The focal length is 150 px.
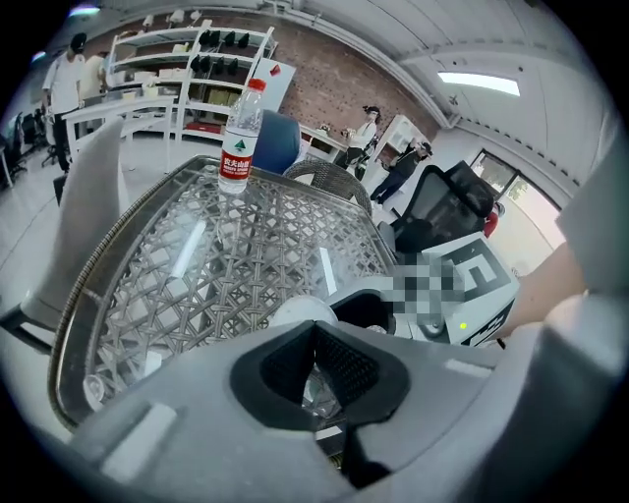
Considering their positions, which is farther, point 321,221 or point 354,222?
point 354,222

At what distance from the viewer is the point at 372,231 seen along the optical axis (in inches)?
18.95

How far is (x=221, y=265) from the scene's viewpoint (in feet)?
0.66

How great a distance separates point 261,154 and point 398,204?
11.750ft

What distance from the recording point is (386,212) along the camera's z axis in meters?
3.22

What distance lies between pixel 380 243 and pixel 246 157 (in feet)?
1.40

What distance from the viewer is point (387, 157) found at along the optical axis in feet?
9.02

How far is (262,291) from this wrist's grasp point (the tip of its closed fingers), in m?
0.12

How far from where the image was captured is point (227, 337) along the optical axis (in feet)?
0.48

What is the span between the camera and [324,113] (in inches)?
87.31

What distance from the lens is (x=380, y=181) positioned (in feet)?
8.89

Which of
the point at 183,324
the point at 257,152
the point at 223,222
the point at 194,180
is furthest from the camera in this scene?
the point at 257,152

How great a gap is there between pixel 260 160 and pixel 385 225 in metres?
0.83

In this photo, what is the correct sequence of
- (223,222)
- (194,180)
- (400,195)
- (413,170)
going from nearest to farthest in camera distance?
(223,222) < (194,180) < (413,170) < (400,195)

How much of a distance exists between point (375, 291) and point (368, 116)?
11.478 feet

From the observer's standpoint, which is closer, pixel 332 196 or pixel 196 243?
pixel 196 243

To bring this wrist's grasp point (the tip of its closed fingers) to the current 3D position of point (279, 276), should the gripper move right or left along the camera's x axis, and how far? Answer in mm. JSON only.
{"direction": "left", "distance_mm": 61}

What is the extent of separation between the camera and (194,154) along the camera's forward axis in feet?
5.00

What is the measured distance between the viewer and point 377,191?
274.4cm

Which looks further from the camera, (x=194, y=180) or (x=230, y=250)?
(x=194, y=180)

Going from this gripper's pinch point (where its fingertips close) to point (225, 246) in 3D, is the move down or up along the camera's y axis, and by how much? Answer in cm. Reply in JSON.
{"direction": "up", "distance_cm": 5.6}

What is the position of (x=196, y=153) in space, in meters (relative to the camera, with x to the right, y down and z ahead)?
(-1.638, -1.330, 1.557)

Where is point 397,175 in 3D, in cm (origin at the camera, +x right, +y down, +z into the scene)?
(158.6, -134.9, 237.2)

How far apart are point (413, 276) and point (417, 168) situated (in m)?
4.23

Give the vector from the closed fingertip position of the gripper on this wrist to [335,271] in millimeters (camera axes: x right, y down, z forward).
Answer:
(39, -5, 185)

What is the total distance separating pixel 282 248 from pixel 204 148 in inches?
104.56

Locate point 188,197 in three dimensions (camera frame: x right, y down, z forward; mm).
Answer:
(-258, -104, 247)
